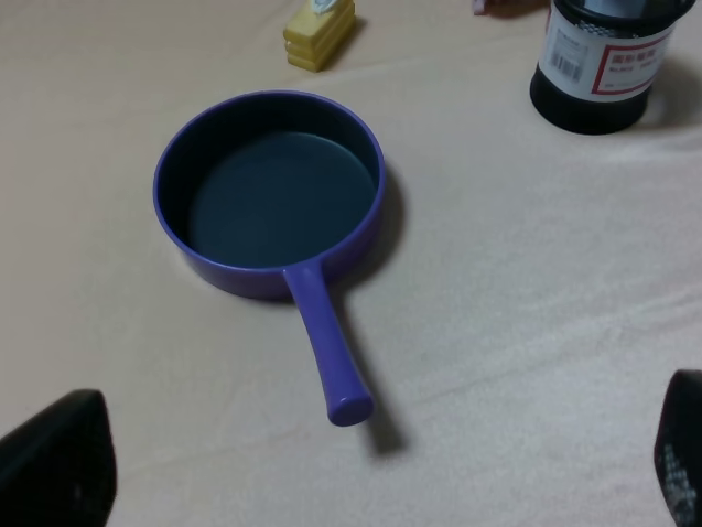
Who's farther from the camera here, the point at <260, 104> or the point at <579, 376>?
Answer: The point at <260, 104>
